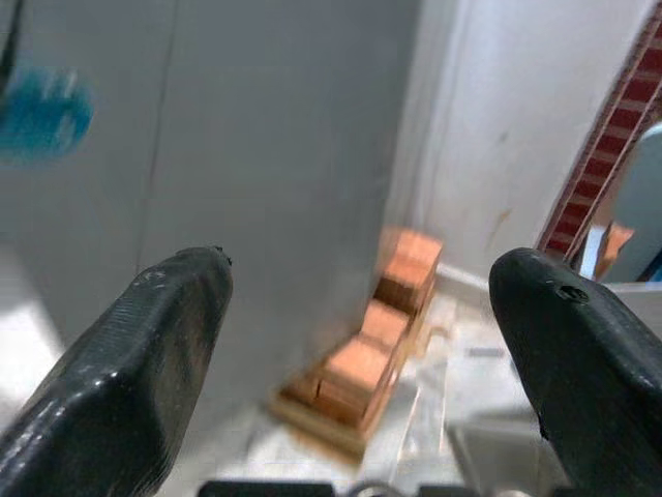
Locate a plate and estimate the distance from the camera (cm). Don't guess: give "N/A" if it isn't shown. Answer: N/A
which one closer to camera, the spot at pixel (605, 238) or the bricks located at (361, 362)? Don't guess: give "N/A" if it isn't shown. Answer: The bricks located at (361, 362).
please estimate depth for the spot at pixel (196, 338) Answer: About 7.9 cm.
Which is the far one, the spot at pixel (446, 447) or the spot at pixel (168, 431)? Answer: The spot at pixel (446, 447).
